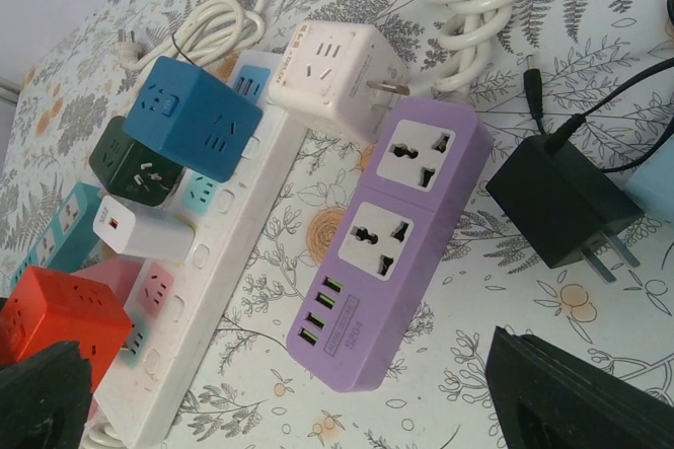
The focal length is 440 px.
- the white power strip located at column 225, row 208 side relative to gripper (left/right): Left.
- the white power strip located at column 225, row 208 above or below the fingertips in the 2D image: Above.
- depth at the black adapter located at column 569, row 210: 174 millimetres.
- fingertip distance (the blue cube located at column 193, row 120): 206 millimetres.
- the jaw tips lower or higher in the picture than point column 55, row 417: Higher.
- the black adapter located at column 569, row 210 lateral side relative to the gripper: Right.
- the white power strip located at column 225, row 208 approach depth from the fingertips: 203 millimetres.
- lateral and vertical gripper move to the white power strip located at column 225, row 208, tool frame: 52 millimetres to the left, 58 millimetres down.
